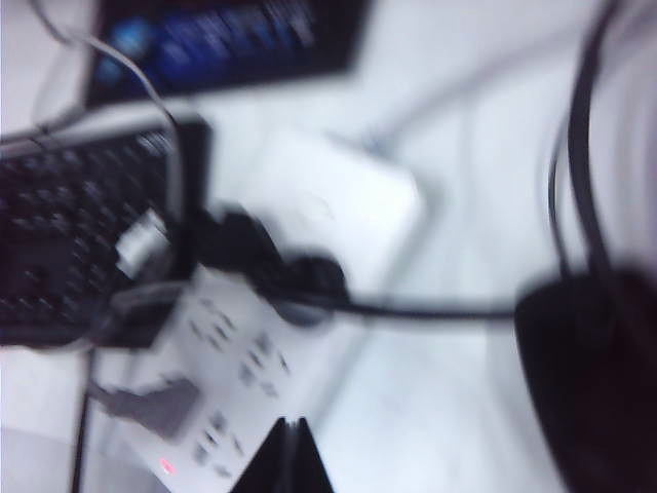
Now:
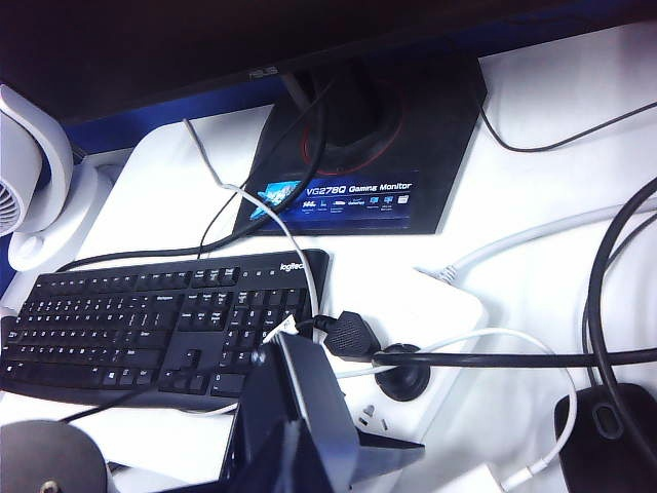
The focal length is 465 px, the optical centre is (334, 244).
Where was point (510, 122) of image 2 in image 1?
out of view
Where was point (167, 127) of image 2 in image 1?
out of view
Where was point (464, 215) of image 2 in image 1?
[389, 52]
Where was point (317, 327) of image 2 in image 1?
[191, 221]
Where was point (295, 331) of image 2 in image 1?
[162, 230]
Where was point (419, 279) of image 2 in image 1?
[328, 143]
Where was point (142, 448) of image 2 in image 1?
out of view
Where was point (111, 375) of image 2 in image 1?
out of view
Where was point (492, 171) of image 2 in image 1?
out of view
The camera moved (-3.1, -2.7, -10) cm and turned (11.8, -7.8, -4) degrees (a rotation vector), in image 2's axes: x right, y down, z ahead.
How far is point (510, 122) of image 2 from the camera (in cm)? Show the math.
Same point in image 1: out of view, so can't triangulate
Depth by eye ≈ 41.2 cm
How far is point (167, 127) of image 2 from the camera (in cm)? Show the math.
Same point in image 1: out of view, so can't triangulate
Depth by eye ≈ 72.0 cm
